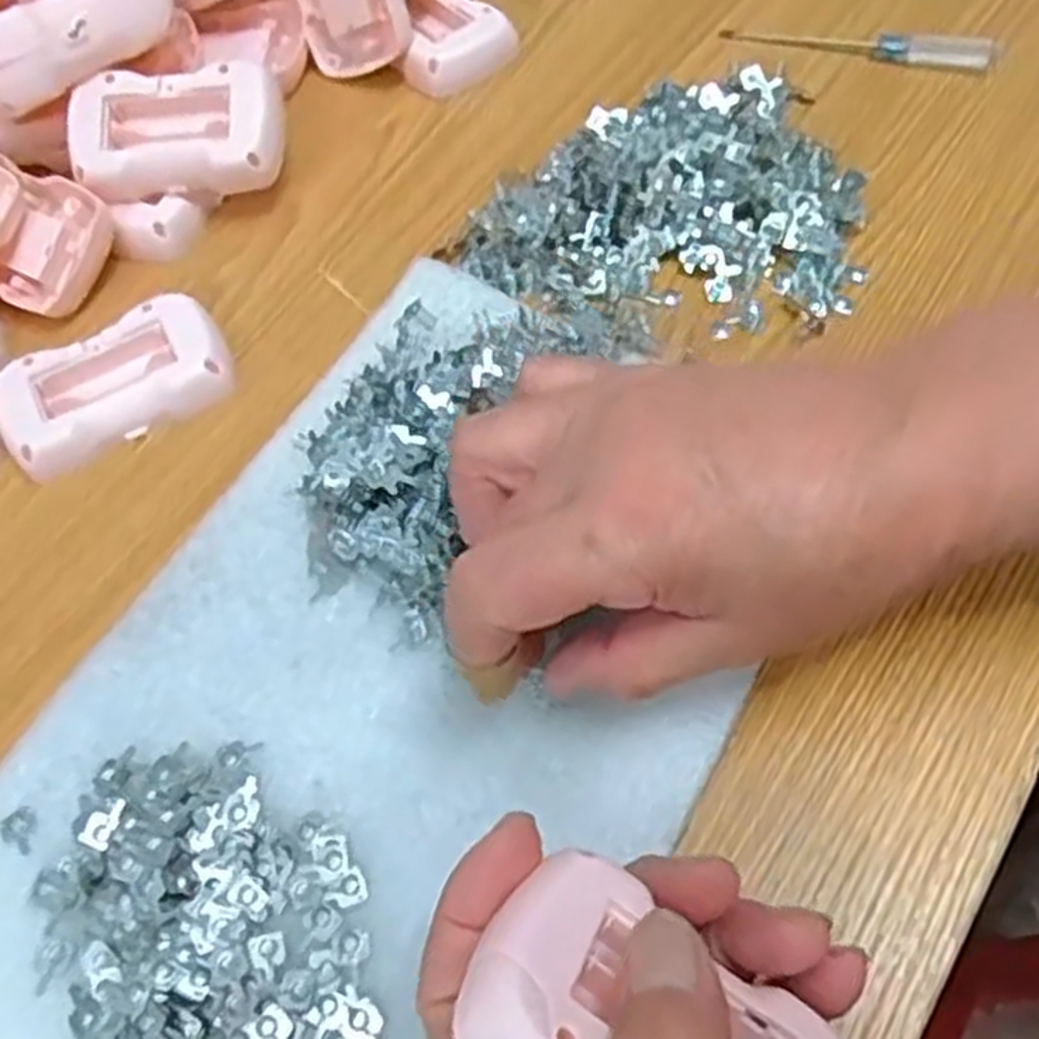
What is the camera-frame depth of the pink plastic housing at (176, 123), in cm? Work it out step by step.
Edge pixels: (67, 141), (285, 125)
Physical span parallel to the image plane: about 9.0 cm
Apparent span = sqrt((285 - 67)^2 + (141 - 125)^2) = 219 px
Focal length: about 1000 px
Depth = focal length * physical span / apparent span = 1000 * 9.0 / 219 = 41.1 cm
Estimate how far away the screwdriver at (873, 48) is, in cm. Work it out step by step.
Edge pixels: (718, 34), (996, 57)
Physical span parallel to the image plane: about 12.4 cm
Apparent span = sqrt((996 - 718)^2 + (57 - 34)^2) = 279 px
Depth = focal length * physical span / apparent span = 1000 * 12.4 / 279 = 44.4 cm
